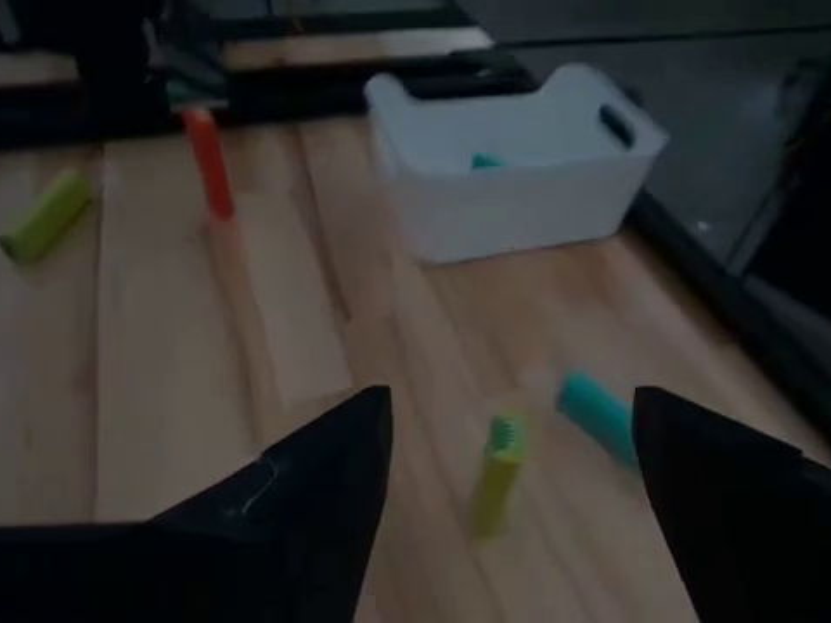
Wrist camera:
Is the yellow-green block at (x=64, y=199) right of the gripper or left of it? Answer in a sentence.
For alignment with the yellow-green block at (x=64, y=199), the direction of travel is left.

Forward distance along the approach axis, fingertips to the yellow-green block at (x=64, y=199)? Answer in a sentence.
Measured along the approach axis, the fingertips are short of the yellow-green block at (x=64, y=199) by 0.294 m.

